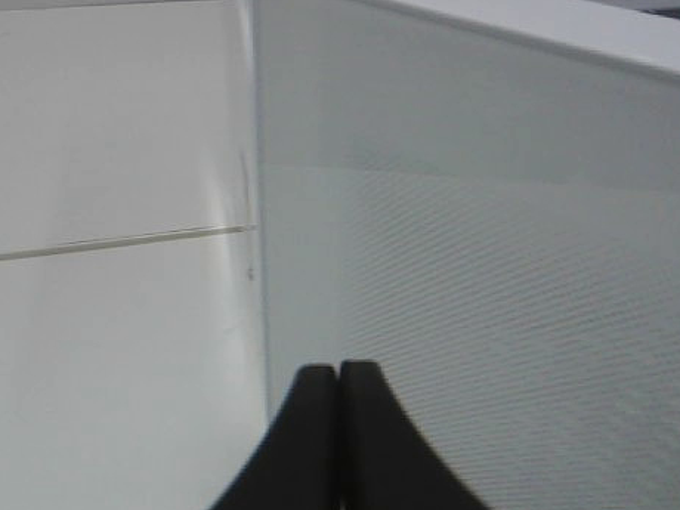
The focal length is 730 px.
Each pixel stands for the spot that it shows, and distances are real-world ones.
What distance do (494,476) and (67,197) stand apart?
472 millimetres

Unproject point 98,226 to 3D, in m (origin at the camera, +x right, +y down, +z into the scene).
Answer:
(-0.191, -0.022, 0.578)

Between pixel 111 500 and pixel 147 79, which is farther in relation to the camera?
pixel 147 79

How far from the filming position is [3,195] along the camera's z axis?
0.62 meters

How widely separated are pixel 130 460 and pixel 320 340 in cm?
15.1

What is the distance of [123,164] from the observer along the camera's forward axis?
664 millimetres

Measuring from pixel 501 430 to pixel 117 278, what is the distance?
0.35m

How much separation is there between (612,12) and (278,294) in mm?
176

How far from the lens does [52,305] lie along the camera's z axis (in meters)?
0.50

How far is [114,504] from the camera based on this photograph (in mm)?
367

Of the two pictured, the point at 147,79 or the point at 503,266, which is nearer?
the point at 503,266

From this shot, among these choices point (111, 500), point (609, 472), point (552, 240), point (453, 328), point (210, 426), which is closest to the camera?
point (552, 240)

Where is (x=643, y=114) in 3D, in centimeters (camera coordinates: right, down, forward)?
(6.8, -3.2, 16.4)

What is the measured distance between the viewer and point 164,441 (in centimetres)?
40.0

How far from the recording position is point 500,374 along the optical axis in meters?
0.24

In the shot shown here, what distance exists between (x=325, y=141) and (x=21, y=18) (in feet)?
3.03

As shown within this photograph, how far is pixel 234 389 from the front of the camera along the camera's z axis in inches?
17.03

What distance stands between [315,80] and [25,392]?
0.30 m

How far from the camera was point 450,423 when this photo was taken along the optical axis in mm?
268

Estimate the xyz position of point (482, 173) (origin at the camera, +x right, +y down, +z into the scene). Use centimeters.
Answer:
(4.0, -2.3, 20.6)

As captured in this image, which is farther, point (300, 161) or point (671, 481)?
point (300, 161)

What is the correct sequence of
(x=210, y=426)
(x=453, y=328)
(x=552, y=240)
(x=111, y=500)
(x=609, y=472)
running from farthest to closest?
(x=210, y=426) → (x=111, y=500) → (x=453, y=328) → (x=609, y=472) → (x=552, y=240)

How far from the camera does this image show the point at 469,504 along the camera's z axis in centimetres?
7.9
